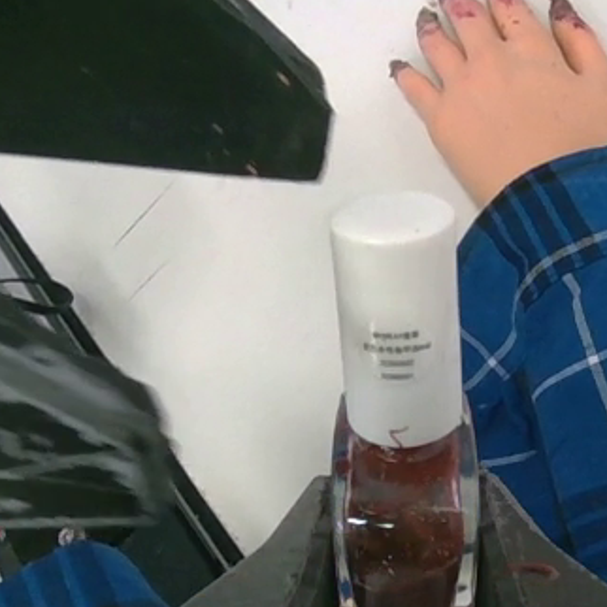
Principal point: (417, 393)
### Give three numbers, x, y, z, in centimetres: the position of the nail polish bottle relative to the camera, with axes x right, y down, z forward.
-0.2, 0.5, 10.8

